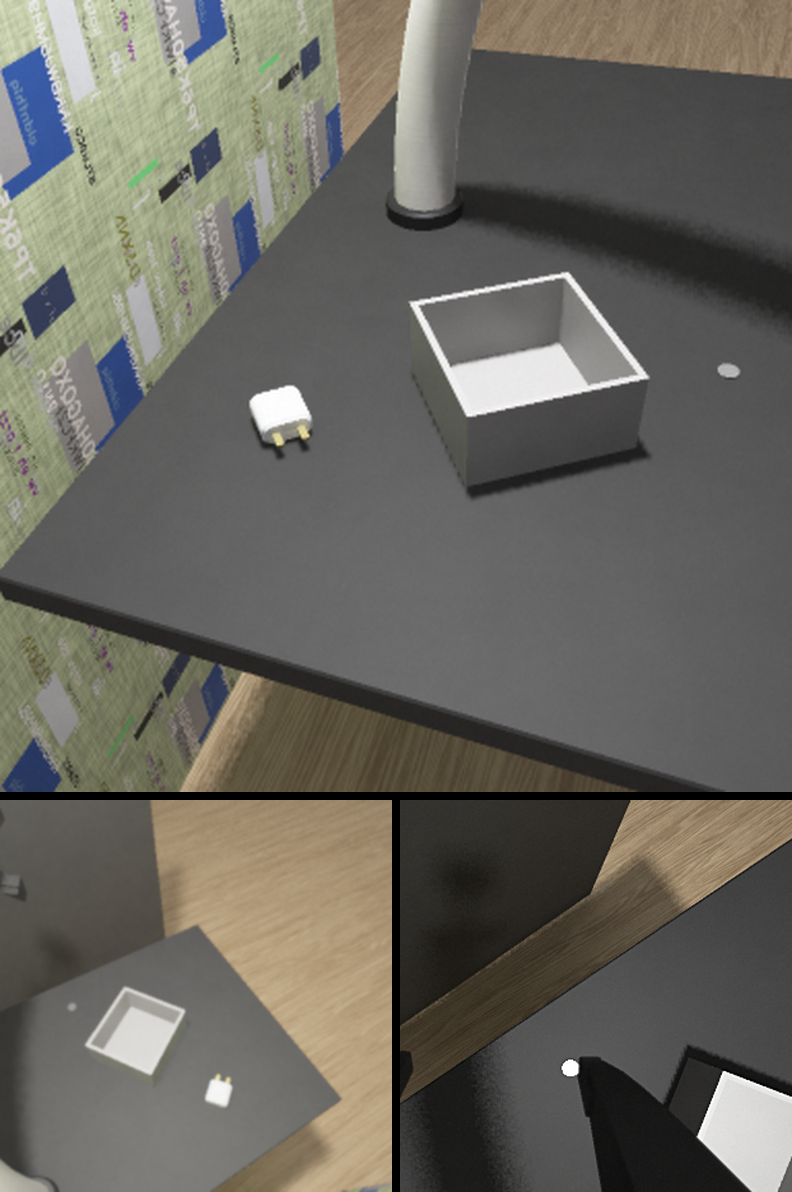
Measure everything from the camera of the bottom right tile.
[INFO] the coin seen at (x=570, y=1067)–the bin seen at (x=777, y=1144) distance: 251 millimetres
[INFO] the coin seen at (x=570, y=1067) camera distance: 409 millimetres
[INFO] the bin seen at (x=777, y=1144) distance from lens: 445 millimetres
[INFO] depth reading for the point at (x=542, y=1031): 407 millimetres
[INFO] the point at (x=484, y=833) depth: 462 millimetres
